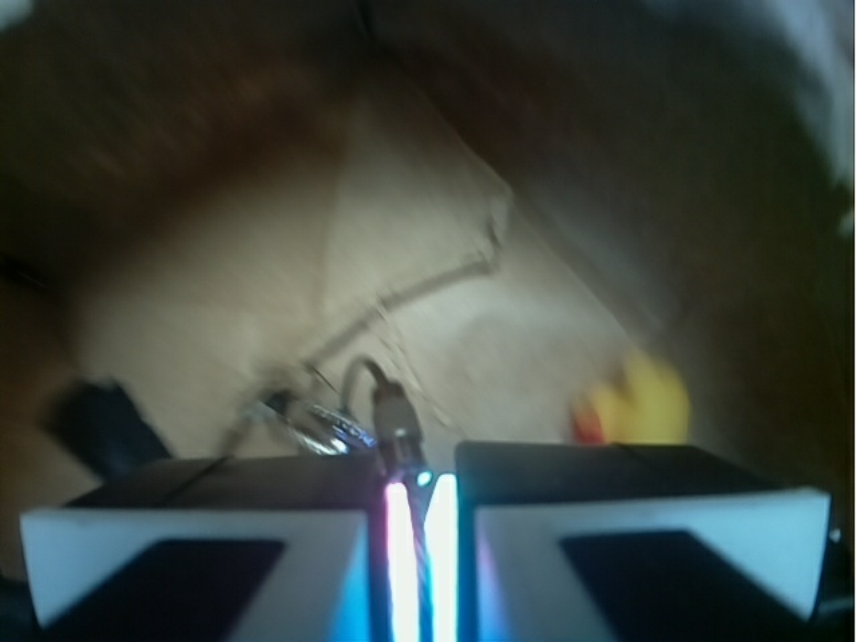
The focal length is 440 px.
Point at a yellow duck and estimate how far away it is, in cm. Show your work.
Location: (641, 400)
Edges: (578, 397), (689, 397)
Apparent size = 689 - 578 = 111 px
True size: about 4.1 cm
Depth = focal length * true size / apparent size = 440 * 4.1 / 111 = 16.3 cm
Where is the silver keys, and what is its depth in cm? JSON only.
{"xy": [349, 419], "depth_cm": 15.3}
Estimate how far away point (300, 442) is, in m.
0.151
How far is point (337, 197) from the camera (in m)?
0.163
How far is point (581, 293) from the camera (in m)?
0.160
